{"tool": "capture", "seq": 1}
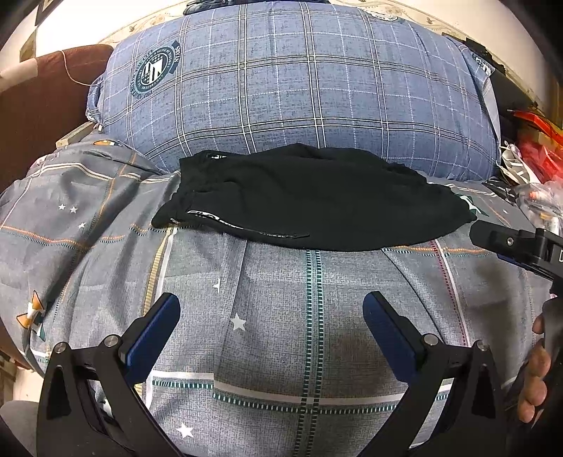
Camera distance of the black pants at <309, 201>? 11.2 inches.
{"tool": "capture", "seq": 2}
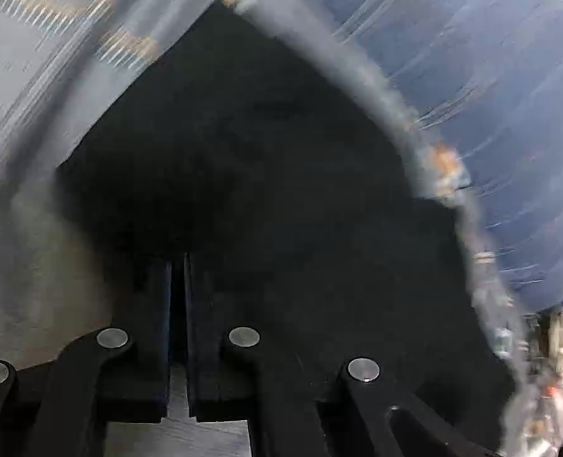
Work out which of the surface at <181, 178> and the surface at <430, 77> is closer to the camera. The surface at <181, 178>.
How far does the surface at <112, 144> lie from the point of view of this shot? 6.1 inches.
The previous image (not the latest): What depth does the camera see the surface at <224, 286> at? 8.2 inches.
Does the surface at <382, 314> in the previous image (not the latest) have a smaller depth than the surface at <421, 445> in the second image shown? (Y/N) N.
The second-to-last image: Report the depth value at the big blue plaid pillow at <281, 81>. 15.3 inches.
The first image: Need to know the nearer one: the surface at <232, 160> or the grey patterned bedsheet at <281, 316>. The grey patterned bedsheet at <281, 316>.
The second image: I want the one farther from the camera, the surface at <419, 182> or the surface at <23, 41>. The surface at <419, 182>.
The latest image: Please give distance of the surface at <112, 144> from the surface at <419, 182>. 11.7 inches.
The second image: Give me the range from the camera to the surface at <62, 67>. 5.6 inches.
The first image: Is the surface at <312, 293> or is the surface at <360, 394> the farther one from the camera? The surface at <312, 293>.
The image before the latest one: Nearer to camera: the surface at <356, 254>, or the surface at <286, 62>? The surface at <356, 254>.
